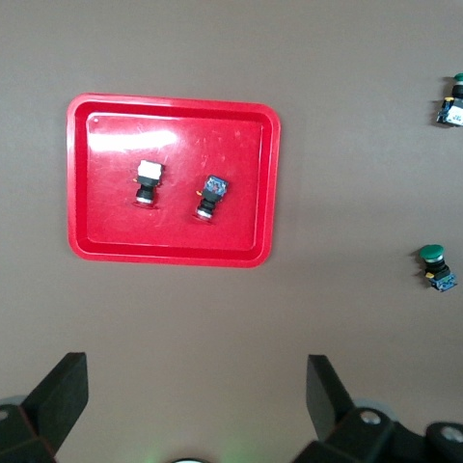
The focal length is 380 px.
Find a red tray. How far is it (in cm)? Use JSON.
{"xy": [202, 139], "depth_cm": 61.6}
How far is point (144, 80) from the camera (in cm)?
59.6
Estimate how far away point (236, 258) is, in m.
0.635
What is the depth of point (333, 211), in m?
0.648
